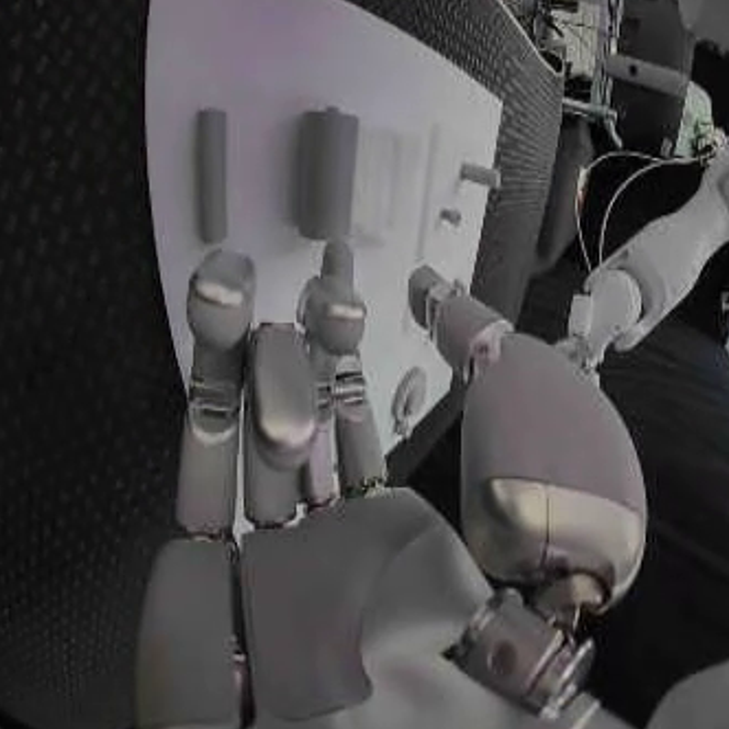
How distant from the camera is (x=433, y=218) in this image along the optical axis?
271 millimetres

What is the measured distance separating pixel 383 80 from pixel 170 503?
291 millimetres

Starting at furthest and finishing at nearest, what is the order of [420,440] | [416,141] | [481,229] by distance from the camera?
1. [420,440]
2. [481,229]
3. [416,141]

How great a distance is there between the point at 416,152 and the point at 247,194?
0.497 ft

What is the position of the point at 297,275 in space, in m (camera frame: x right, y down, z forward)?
(-0.045, -0.047, 0.190)

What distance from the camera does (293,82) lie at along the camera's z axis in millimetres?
133

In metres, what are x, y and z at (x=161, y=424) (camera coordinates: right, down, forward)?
(-0.128, 0.033, 0.161)

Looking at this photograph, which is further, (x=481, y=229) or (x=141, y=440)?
(x=481, y=229)

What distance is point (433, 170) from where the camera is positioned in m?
0.242

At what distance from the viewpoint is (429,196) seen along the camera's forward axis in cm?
25.2

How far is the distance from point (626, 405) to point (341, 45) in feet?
5.324

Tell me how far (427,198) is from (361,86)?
0.371 ft

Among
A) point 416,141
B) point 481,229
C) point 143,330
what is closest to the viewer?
point 143,330

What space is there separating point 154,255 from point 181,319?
0.031 meters

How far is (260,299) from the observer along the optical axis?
178 millimetres

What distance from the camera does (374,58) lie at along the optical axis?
0.157 metres

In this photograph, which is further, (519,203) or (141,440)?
(519,203)

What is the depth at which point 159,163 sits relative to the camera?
0.348 feet

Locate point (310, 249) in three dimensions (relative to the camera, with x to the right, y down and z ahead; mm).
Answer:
(-37, -61, 189)

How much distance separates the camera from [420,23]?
167 mm

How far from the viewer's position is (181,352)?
0.488 feet

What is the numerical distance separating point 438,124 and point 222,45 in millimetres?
196

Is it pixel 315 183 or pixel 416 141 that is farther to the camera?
pixel 416 141
